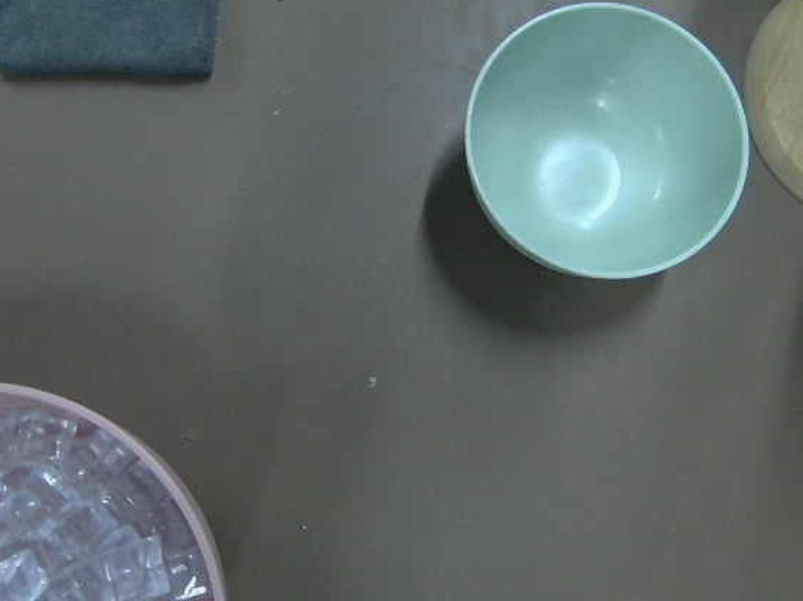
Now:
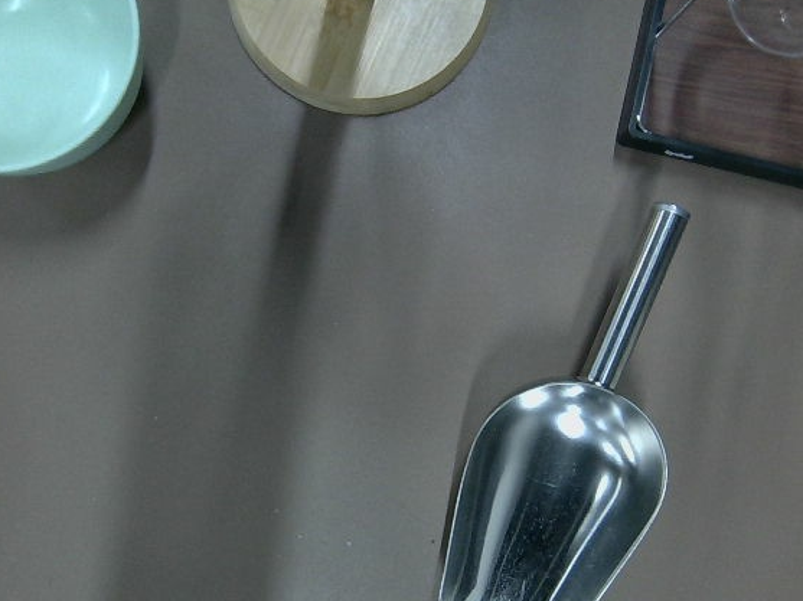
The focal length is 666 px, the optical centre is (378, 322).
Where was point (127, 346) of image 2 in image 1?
[643, 456]
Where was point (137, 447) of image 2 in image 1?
[653, 565]
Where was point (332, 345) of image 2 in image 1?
out of view
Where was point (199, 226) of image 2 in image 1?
[717, 335]
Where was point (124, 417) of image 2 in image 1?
[640, 531]
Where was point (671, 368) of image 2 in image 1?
out of view
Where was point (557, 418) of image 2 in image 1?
out of view
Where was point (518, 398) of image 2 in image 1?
out of view
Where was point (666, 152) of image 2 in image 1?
out of view
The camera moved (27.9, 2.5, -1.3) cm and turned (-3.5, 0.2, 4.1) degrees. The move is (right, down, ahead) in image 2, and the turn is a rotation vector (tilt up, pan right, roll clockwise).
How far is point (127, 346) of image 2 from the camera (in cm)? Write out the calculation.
In image 1: (643, 456)
Lens distortion: small
Corrected for the turn = (643, 456) rotated by (3.5, -0.2, -4.1) degrees = (645, 395)
Parallax in x = 645 − 127 = 518 px
Pixels from centre = 645 − 378 = 267 px
Depth = (focal length × move right − pixels from centre × move ahead) ÷ parallax = (666 × 27.9 − 267 × (-1.3)) ÷ 518 = (18581.4 − (-347.1)) ÷ 518 = 18928.5 ÷ 518 = 36.5 cm
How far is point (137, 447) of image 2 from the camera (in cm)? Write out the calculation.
In image 1: (653, 565)
Lens distortion: small
Corrected for the turn = (653, 565) rotated by (3.5, -0.2, -4.1) degrees = (660, 500)
Parallax in x = 660 − 137 = 523 px
Pixels from centre = 660 − 378 = 282 px
Depth = (focal length × move right − pixels from centre × move ahead) ÷ parallax = (666 × 27.9 − 282 × (-1.3)) ÷ 523 = (18581.4 − (-366.6)) ÷ 523 = 18948 ÷ 523 = 36.2 cm
